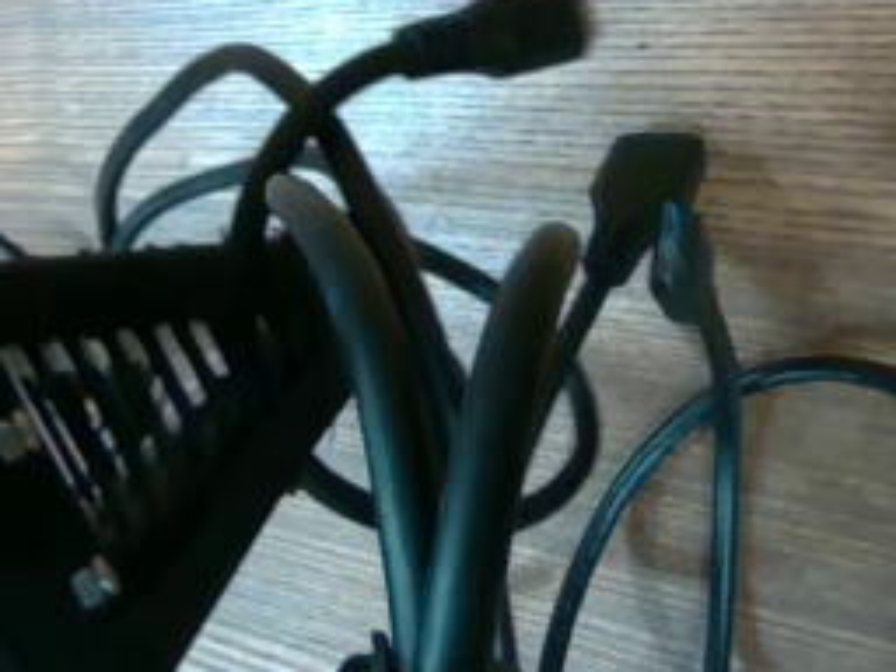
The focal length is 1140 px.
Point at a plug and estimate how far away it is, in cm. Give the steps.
Position in the image: (512, 33)
Endpoints: (400, 58), (584, 12)
Apparent size = √((584 − 400)² + (58 − 12)²) = 190 px
Real size ≈ 4.8 cm
Depth = focal length × real size ÷ apparent size = 1140 × 4.8 ÷ 190 = 28.8 cm
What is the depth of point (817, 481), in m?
0.246
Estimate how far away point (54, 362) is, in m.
0.139
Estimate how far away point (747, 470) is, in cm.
25.3
